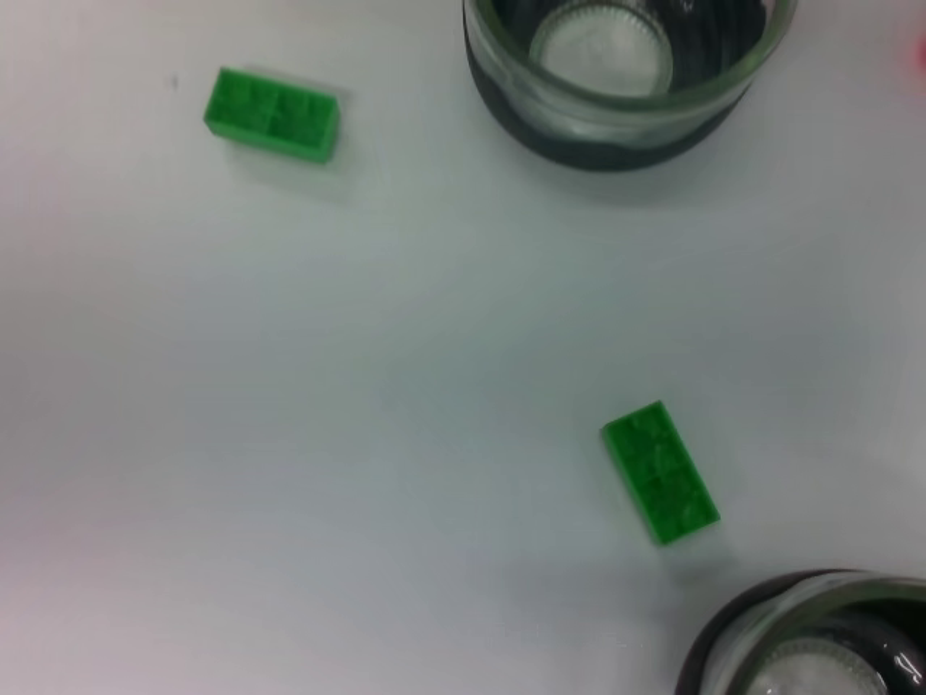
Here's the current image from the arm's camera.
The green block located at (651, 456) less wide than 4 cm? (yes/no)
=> Yes.
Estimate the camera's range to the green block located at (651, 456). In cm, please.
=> 21.3 cm.
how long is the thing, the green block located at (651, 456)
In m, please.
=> 0.031 m.
